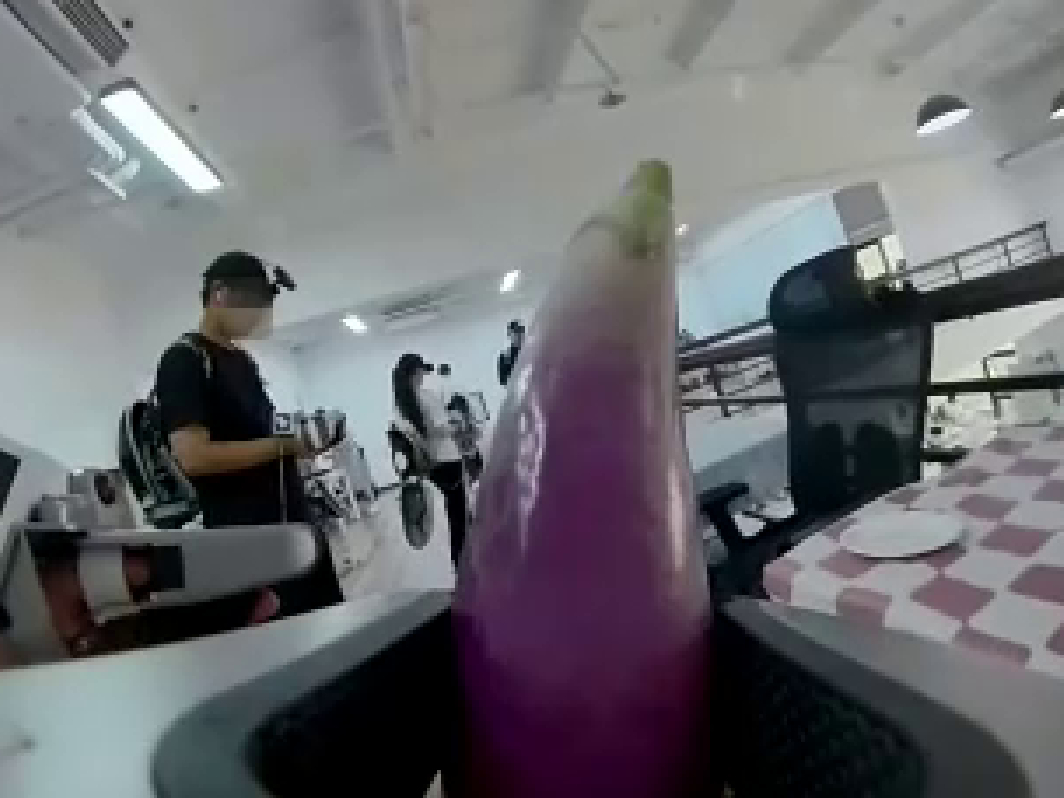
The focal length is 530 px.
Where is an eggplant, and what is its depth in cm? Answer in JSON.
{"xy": [586, 589], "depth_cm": 9.0}
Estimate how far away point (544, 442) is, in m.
0.10
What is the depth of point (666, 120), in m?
4.88
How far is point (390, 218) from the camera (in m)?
4.25
